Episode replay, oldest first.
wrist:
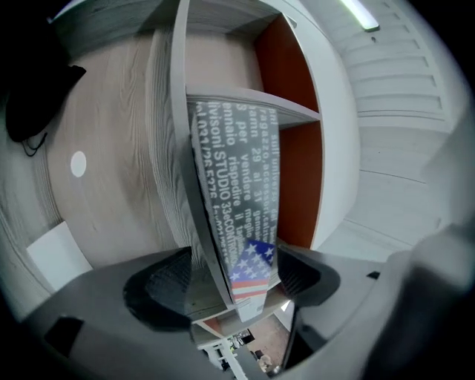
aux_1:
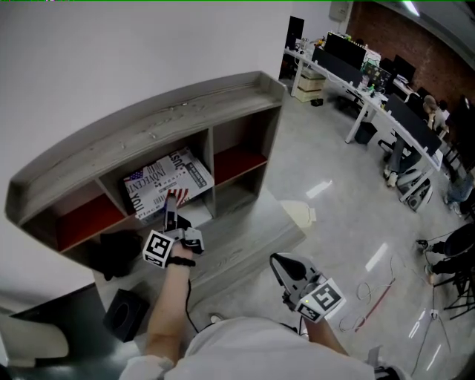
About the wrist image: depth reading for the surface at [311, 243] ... 22.3cm
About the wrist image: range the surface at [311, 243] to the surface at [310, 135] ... 23.7cm
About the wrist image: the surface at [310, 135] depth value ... 17.5cm
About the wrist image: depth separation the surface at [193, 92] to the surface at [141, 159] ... 8.9cm
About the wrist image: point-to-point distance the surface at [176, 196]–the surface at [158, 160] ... 7.2cm
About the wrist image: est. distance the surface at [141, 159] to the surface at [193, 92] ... 16.2cm
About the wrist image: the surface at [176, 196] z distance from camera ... 19.4cm
